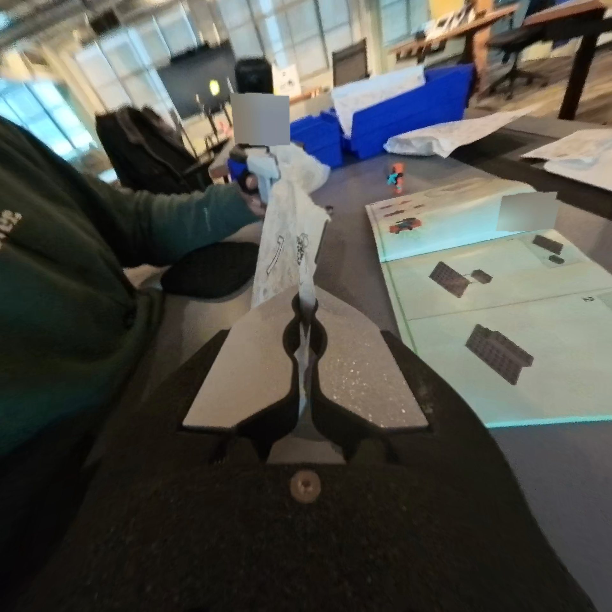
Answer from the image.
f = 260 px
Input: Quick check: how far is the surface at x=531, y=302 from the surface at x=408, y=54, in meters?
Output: 4.182
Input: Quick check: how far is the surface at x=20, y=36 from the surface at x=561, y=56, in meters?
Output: 7.964
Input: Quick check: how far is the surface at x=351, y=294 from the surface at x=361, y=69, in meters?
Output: 3.963
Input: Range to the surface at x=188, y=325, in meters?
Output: 0.349
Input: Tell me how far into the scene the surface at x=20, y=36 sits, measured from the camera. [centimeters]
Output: 395.1
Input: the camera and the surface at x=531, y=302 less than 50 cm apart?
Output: Yep
